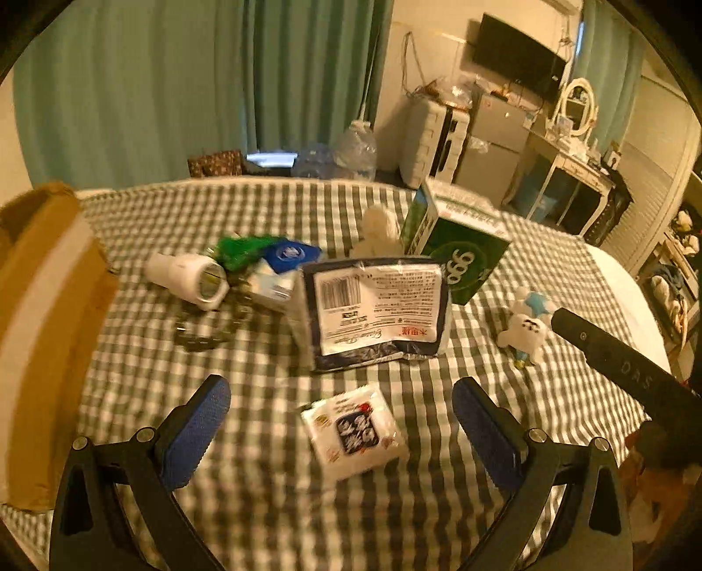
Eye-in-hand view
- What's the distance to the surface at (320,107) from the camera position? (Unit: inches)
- 57.5 in
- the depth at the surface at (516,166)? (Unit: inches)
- 50.8 in
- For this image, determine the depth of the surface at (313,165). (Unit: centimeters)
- 130.4 cm
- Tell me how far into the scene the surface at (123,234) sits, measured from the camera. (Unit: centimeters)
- 25.5 cm
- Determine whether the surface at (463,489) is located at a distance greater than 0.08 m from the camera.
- yes
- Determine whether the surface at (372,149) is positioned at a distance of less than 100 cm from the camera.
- no
